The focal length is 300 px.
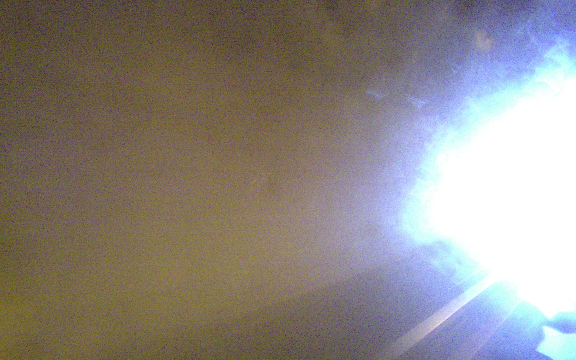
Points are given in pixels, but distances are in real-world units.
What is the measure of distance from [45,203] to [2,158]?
18.3 inches

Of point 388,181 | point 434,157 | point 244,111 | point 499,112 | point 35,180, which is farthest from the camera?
point 499,112

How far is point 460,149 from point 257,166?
19.3ft

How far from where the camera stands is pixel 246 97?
3.12 meters

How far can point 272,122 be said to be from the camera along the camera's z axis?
132 inches

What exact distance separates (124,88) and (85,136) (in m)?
0.48

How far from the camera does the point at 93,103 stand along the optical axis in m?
2.23

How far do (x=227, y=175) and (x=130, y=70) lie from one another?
1.20 meters

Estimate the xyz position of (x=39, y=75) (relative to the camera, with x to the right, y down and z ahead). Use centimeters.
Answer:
(-168, -67, 204)

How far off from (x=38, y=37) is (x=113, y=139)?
2.53 ft

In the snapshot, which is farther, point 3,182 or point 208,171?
point 208,171

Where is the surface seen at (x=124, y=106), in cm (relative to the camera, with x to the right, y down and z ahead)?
(-128, -54, 239)

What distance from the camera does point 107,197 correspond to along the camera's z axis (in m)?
2.29

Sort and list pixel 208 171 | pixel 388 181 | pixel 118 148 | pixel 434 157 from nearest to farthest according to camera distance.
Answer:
pixel 118 148
pixel 208 171
pixel 388 181
pixel 434 157

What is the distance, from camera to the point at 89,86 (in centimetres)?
223

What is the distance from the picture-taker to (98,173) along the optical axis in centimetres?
226

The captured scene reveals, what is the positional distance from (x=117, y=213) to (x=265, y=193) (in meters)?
1.43

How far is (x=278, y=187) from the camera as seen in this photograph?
3382 mm

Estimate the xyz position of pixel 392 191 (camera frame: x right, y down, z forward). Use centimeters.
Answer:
(182, 24, 498)

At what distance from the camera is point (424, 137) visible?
577 cm

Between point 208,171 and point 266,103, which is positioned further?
point 266,103

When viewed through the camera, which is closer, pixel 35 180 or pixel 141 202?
pixel 35 180

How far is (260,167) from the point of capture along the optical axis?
10.6 ft
